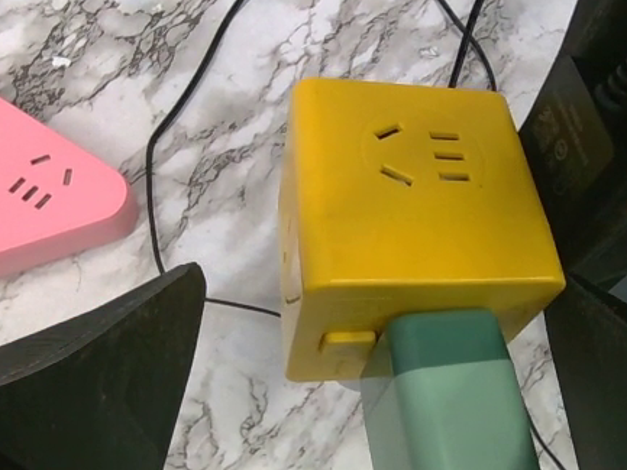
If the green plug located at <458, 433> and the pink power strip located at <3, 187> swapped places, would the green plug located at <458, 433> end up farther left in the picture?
yes
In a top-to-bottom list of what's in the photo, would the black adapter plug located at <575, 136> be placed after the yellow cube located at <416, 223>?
no
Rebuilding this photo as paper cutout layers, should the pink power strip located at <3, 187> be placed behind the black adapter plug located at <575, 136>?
yes
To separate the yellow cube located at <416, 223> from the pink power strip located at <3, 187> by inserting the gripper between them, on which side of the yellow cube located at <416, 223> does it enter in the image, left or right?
left
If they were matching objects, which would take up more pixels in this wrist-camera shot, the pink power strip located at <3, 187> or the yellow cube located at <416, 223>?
the yellow cube
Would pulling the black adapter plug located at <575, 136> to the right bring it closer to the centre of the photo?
no
